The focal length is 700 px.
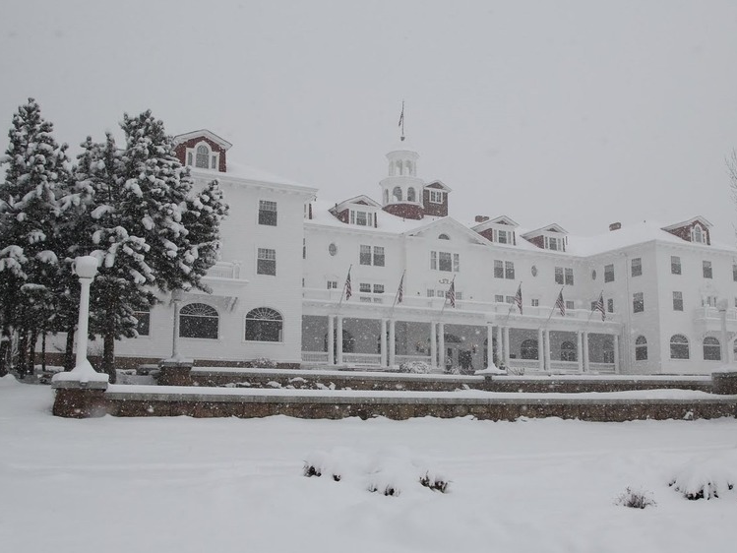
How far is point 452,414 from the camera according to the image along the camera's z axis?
1599 cm

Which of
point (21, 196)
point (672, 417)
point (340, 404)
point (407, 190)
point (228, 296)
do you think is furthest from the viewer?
point (407, 190)

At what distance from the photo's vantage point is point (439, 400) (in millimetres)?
15886

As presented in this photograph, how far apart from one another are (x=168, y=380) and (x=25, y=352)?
23.7ft

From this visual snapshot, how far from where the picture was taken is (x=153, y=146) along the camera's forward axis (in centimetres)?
2306

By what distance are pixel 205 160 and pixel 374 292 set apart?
1140cm

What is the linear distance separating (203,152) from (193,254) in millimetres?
10743

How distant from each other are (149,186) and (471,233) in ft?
76.7

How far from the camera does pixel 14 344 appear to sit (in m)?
31.2

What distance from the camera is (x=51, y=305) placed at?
22.7 m

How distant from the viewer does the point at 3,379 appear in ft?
67.9

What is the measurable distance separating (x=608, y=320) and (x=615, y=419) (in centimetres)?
2663

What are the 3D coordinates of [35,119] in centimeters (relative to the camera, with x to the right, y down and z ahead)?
(-1089, -515, 2357)

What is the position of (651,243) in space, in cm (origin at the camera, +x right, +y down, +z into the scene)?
(1696, -197, 4087)

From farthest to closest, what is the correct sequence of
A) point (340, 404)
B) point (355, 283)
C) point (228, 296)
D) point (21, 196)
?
1. point (355, 283)
2. point (228, 296)
3. point (21, 196)
4. point (340, 404)

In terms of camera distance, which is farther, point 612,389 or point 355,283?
point 355,283

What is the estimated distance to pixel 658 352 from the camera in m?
39.9

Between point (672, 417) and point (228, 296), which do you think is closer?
point (672, 417)

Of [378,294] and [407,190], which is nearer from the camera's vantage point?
[378,294]

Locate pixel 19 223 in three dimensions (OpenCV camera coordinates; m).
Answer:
(-10.79, -1.63, 22.27)

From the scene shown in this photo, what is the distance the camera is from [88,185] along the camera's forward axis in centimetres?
2189

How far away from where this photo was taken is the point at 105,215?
2250 cm

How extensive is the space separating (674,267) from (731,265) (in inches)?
208
